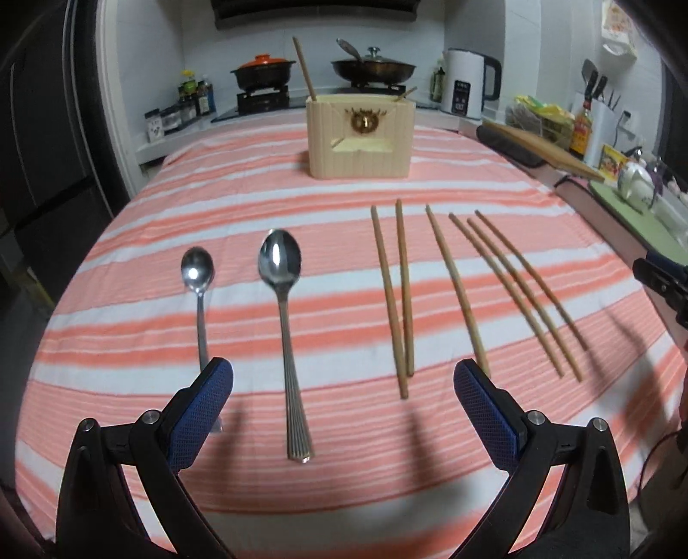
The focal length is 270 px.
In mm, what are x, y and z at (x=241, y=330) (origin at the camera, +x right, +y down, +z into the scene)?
(-79, 36, 197)

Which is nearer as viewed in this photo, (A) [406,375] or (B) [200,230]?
(A) [406,375]

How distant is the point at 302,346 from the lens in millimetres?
188

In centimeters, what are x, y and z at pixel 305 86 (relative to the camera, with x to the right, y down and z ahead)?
(-16.8, -94.3, 100.3)

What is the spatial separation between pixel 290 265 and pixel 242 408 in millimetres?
129

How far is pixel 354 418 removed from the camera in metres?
0.15

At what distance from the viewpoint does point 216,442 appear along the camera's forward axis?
0.13m

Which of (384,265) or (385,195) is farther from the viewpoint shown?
(385,195)

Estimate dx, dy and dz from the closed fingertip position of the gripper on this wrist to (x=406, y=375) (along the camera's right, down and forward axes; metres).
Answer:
(0.044, 0.027, 0.039)

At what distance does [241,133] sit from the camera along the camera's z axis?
1.941 ft

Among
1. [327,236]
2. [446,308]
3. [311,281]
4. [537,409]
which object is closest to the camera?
[537,409]

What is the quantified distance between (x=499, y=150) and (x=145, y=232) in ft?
2.50

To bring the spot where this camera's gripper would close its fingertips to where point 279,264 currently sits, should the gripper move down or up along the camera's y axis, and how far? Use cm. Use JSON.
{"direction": "up", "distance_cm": 5.2}

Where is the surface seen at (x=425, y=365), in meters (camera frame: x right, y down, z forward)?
(0.059, 0.057, 0.174)

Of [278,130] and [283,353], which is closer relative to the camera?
[283,353]

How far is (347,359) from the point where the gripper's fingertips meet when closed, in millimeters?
53

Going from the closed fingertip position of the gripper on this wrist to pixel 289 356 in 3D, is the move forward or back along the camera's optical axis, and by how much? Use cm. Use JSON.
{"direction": "forward", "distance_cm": 5.1}

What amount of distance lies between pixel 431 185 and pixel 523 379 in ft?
1.03

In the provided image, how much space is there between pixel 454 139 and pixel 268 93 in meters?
0.67

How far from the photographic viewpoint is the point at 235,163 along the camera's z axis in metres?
0.47

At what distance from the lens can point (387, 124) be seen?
0.33 m

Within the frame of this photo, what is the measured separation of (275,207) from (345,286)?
17.1cm

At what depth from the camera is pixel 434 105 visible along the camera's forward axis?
0.81 meters

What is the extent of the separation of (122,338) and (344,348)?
0.686 ft

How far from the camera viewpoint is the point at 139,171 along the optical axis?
60.7cm

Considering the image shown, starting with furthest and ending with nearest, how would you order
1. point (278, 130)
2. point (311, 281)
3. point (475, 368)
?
point (278, 130)
point (311, 281)
point (475, 368)

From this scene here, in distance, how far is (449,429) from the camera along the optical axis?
0.456 feet
